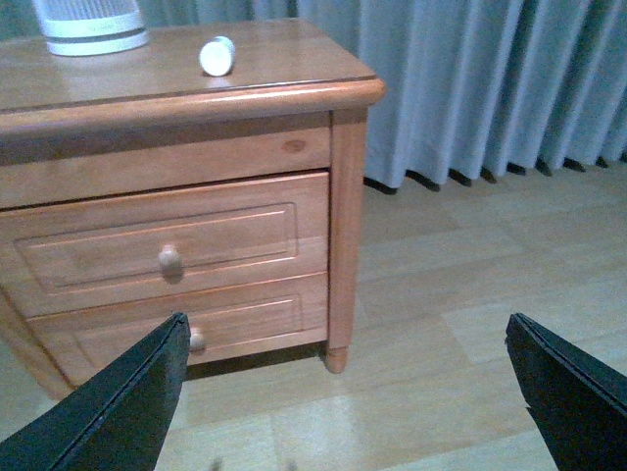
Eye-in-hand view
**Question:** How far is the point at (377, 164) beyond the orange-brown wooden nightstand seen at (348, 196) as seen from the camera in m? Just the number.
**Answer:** 0.664

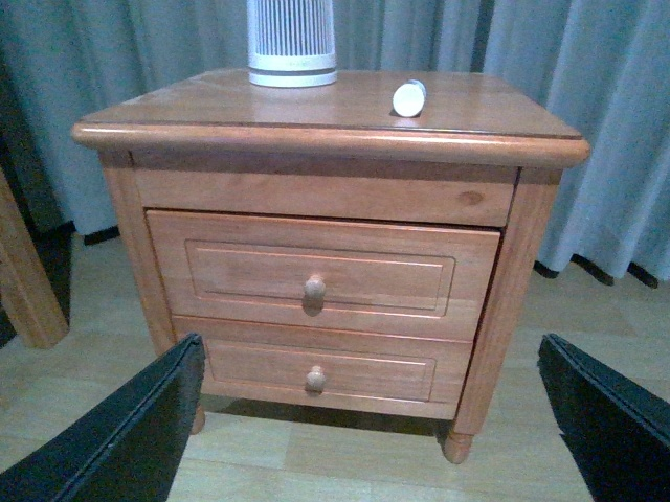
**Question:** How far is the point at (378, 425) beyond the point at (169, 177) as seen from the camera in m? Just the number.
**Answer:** 0.262

